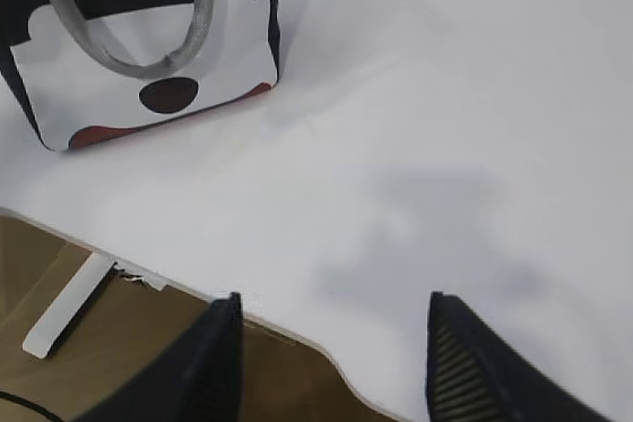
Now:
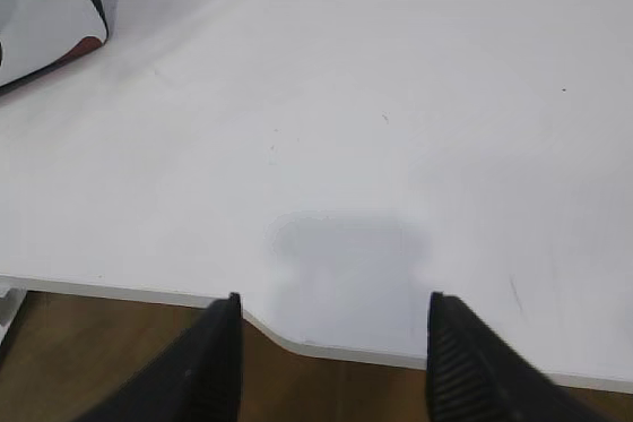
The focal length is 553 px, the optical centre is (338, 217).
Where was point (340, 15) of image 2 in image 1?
[476, 103]
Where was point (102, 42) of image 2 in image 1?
[271, 86]
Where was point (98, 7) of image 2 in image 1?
[276, 57]
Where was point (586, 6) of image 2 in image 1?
out of view
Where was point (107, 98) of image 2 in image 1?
[266, 140]
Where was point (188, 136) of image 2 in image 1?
[322, 191]
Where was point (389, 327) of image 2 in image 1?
hidden
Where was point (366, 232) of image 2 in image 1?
hidden
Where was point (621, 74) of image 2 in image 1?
out of view
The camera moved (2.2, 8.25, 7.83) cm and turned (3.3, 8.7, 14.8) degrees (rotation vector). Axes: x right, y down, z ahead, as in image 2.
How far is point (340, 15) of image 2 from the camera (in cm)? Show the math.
In image 1: (476, 103)
Lens distortion: small
Corrected for the turn = (476, 103) rotated by (-3.3, -8.7, -14.8) degrees = (361, 118)
Parallax in y = 118 - 15 = 103 px
Pixels from centre = 118 - 217 = -99 px
Depth = (focal length * move down - pixels from centre * move ahead) / parallax = (553 * 8.25 - (-99) * 7.83) / 103 = (4562.25 - (-775.17)) / 103 = 5337.42 / 103 = 51.8 cm
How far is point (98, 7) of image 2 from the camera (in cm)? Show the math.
In image 1: (276, 57)
Lens distortion: small
Corrected for the turn = (276, 57) rotated by (-3.3, -8.7, -14.8) degrees = (155, 118)
Parallax in y = 118 - 7 = 111 px
Pixels from centre = 118 - 217 = -99 px
Depth = (focal length * move down - pixels from centre * move ahead) / parallax = (553 * 8.25 - (-99) * 7.83) / 111 = (4562.25 - (-775.17)) / 111 = 5337.42 / 111 = 48.1 cm
